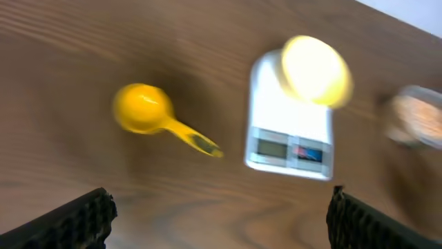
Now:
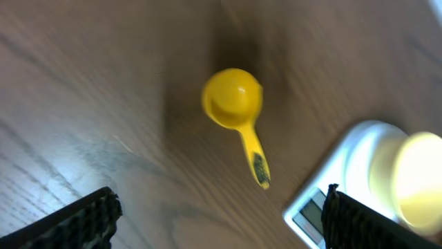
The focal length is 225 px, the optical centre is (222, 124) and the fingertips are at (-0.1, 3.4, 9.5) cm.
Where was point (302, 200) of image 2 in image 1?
[250, 144]
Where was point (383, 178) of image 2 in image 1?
[286, 85]
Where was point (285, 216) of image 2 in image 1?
[248, 164]
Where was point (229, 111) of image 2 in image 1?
[148, 119]
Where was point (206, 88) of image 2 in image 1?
[118, 114]
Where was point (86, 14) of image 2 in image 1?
out of view
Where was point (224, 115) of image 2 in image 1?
[146, 124]
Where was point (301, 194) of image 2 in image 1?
[246, 139]
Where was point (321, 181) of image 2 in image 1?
[254, 121]
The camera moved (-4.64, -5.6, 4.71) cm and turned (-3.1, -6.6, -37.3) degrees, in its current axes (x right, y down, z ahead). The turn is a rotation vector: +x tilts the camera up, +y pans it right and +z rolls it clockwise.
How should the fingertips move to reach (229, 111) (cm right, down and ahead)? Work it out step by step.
In image 1: (148, 119)
Lens distortion: small
Corrected for the turn = (148, 119) rotated by (3.1, 6.6, 37.3) degrees = (195, 73)
Disparity in y = 73 - 111 = -38 px
Pixels from centre = 73 - 124 = -51 px
Depth = (focal length * move down - pixels from centre * move ahead) / disparity = (225 * (-5.6) - (-51) * 4.71) / (-38) = (-1260 - (-240.21)) / (-38) = -1019.79 / (-38) = 26.8 cm
Right of the camera = (x - centre x) * depth / focal length = (229 - 222) * 26.8 / 225 = 0.8 cm
Down from the camera = (y - centre y) * depth / focal length = (111 - 124) * 26.8 / 225 = -1.5 cm
Offset = (right, down, depth) - fingertips = (0.8, -1.5, 26.8) - (-0.1, 3.4, 9.5) = (0.9, -4.9, 17.3) cm
Would closing now pinch that exact spot? no
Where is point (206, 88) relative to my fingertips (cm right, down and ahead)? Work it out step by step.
In image 1: (118, 114)
Lens distortion: small
Corrected for the turn = (118, 114) rotated by (3.1, 6.6, 37.3) degrees = (175, 52)
Disparity in y = 52 - 88 = -36 px
Pixels from centre = 52 - 124 = -72 px
Depth = (focal length * move down - pixels from centre * move ahead) / disparity = (225 * (-5.6) - (-72) * 4.71) / (-36) = (-1260 - (-339.12)) / (-36) = -920.88 / (-36) = 25.6 cm
Right of the camera = (x - centre x) * depth / focal length = (206 - 222) * 25.6 / 225 = -1.8 cm
Down from the camera = (y - centre y) * depth / focal length = (88 - 124) * 25.6 / 225 = -4.1 cm
Offset = (right, down, depth) - fingertips = (-1.8, -4.1, 25.6) - (-0.1, 3.4, 9.5) = (-1.7, -7.5, 16.1) cm
Would closing now pinch that exact spot? no
